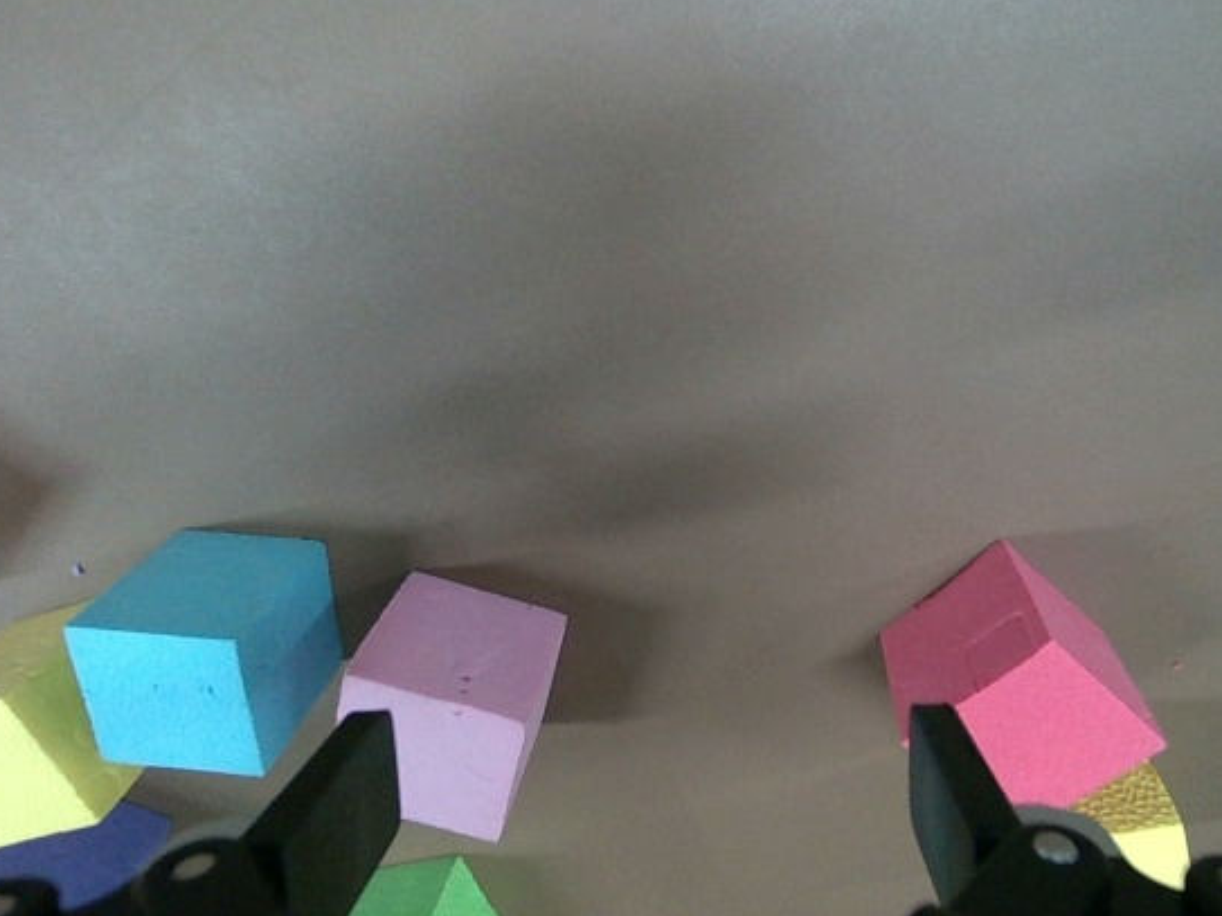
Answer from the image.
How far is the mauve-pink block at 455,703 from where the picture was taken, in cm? 28.5
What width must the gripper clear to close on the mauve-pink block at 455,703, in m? 0.065
